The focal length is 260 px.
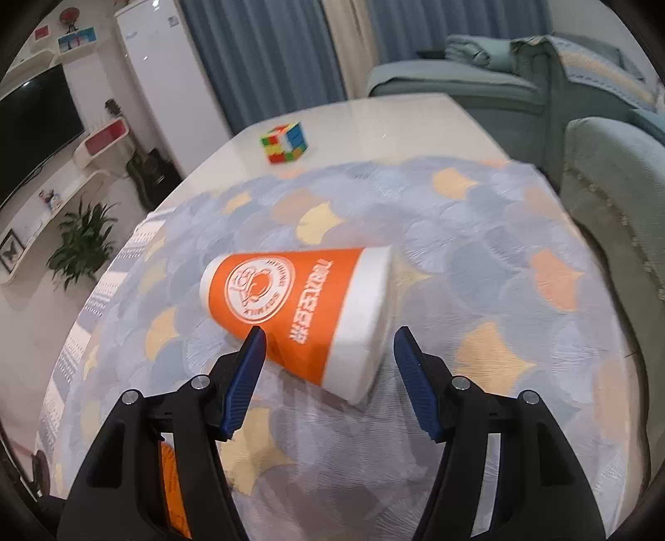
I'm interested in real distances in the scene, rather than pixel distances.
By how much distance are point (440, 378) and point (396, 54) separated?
1.976 metres

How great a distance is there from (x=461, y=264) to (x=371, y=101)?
25.88 inches

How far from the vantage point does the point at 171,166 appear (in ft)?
5.105

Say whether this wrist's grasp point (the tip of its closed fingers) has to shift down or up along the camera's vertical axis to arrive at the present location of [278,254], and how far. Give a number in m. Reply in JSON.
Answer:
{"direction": "up", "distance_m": 0.047}

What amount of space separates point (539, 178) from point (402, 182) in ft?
0.573

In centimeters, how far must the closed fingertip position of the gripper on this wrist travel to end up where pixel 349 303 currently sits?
2.6

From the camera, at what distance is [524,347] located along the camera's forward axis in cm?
11.5

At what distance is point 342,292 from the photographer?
0.398 ft

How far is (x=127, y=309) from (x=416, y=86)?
37.21 inches

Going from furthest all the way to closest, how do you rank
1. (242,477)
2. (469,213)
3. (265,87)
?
(265,87), (469,213), (242,477)

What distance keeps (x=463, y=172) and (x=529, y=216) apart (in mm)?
94

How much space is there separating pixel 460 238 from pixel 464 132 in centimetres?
30.0

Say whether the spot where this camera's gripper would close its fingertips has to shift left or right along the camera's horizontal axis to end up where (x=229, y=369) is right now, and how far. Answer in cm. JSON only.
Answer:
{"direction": "left", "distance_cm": 3.8}

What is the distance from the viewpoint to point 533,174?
220mm

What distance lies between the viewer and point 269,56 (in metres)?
1.341

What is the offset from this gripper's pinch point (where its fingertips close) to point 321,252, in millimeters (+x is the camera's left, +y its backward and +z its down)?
(7, -21, -47)

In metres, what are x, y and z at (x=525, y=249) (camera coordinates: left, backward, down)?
(-0.150, -0.158, -0.016)

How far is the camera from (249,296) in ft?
0.443

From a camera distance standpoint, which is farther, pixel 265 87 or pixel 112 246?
pixel 265 87

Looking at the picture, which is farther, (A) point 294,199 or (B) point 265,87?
(B) point 265,87

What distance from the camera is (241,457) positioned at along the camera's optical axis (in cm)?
11.5

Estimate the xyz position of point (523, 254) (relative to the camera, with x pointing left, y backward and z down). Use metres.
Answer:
(-0.145, -0.155, -0.012)

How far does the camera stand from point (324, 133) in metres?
0.472

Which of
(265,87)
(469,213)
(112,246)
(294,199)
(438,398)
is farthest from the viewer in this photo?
(265,87)

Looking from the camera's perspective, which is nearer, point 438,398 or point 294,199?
point 438,398

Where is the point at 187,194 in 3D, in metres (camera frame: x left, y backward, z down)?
(0.299, -0.452, -0.157)

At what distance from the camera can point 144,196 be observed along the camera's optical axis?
4.670 feet
